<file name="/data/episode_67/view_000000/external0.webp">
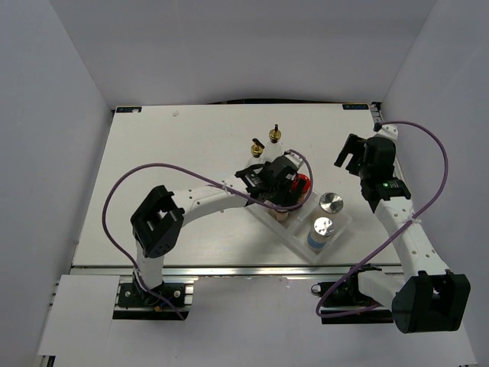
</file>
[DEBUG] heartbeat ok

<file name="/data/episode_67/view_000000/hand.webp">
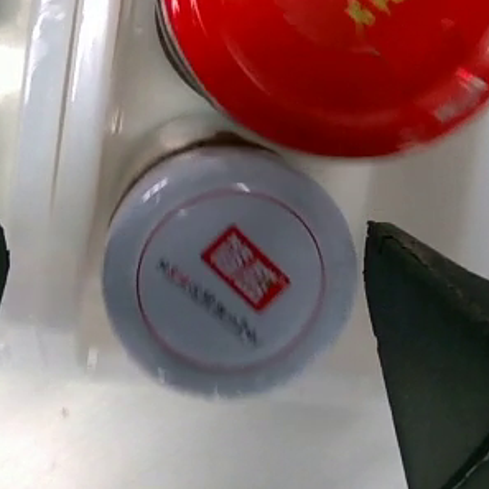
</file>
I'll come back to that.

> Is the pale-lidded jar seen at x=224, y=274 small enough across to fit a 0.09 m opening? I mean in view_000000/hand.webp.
Yep.
